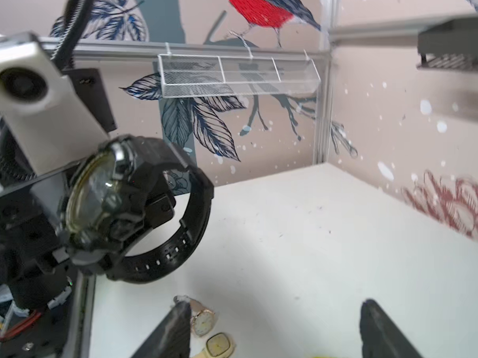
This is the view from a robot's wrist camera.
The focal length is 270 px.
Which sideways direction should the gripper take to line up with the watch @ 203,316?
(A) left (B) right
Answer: (A)
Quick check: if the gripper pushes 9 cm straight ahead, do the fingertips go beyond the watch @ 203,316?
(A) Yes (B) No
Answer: (B)
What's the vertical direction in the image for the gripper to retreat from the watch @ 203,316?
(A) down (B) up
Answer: (B)
